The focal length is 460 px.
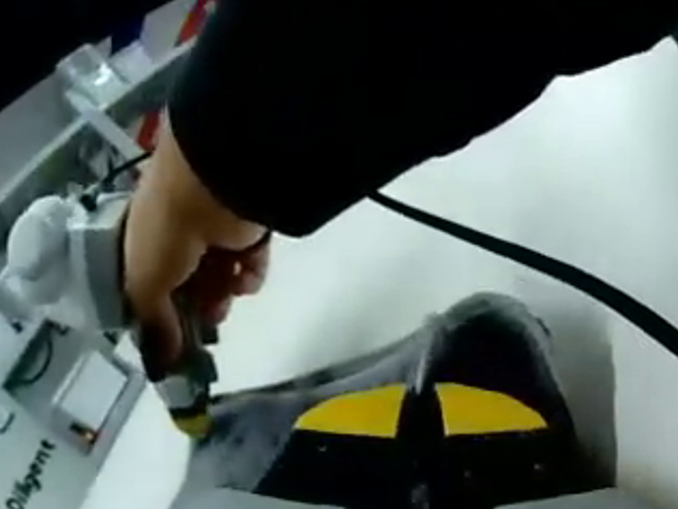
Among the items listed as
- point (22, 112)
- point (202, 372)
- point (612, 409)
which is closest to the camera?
point (612, 409)

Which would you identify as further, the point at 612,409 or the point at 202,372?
the point at 202,372

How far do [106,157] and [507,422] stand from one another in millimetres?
3338

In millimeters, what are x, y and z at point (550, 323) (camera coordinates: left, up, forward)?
(-77, -28, 157)

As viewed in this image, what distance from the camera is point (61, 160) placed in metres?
2.311

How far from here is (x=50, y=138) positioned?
2.679 meters

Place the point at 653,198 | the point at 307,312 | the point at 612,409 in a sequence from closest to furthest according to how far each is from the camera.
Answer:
the point at 612,409
the point at 653,198
the point at 307,312

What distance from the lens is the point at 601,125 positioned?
0.197 m

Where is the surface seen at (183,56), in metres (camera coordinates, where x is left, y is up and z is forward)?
(1.173, 1.363, 2.948)

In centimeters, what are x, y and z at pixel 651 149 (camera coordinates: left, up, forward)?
(-13.1, 4.1, 15.6)

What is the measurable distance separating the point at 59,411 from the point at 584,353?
252.9cm

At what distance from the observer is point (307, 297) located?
16.36 inches

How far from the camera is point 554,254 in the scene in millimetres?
177

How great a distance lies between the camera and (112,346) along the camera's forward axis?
2.534 metres

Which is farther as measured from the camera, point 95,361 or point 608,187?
point 95,361

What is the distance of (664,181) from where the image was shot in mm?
140

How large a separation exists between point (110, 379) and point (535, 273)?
245.2 cm

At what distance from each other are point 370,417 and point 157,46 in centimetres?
422.3

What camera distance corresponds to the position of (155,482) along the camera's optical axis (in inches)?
17.90

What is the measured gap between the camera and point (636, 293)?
5.07 inches

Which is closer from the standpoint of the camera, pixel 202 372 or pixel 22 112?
pixel 202 372

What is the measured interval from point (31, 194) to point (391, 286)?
2662mm

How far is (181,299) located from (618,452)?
0.836 ft
